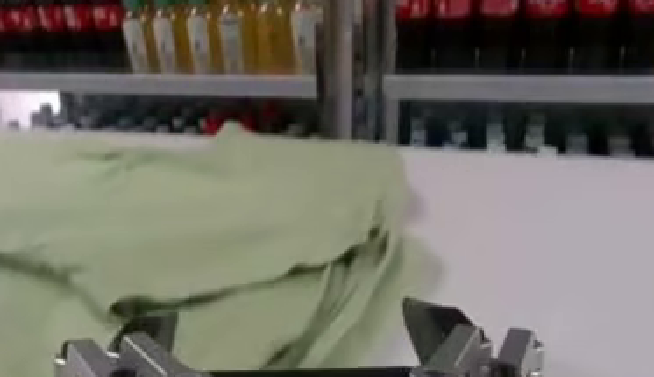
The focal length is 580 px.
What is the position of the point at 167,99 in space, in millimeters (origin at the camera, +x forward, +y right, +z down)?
(1452, -408, -227)

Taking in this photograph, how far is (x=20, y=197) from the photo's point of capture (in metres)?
0.457

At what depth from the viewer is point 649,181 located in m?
0.438

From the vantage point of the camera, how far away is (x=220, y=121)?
3.956 feet

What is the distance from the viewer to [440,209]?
41.2cm

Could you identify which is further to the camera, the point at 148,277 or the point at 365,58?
the point at 365,58

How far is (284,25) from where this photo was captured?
1.063 metres

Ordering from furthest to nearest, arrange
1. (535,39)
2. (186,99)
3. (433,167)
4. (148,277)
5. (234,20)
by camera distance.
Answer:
(186,99), (234,20), (535,39), (433,167), (148,277)

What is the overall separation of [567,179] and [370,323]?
0.745ft

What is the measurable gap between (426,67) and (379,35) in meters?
0.101

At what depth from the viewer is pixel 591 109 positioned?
116.2 cm

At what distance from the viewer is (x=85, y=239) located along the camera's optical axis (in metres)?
0.387

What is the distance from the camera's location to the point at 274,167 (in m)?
0.487

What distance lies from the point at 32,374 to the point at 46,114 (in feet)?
4.386

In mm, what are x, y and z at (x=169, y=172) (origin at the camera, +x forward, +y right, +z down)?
(489, -136, -13)

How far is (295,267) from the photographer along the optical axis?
344 mm

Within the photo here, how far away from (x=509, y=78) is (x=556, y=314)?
72.4 cm

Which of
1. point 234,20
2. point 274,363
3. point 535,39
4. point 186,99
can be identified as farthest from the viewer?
point 186,99

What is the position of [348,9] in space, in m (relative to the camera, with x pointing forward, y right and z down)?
(0.917, 0.031, -0.280)

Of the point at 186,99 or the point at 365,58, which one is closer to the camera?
the point at 365,58

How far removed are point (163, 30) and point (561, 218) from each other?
0.930 metres

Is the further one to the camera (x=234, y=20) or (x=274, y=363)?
(x=234, y=20)

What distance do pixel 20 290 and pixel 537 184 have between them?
0.361m
